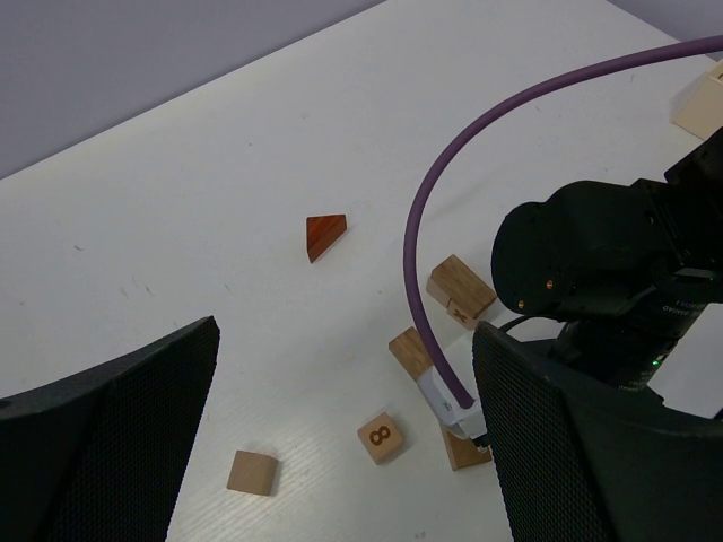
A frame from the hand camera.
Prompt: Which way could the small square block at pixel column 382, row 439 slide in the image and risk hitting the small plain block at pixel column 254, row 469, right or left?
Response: Left

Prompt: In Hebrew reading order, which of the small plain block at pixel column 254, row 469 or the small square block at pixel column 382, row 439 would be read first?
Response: The small square block

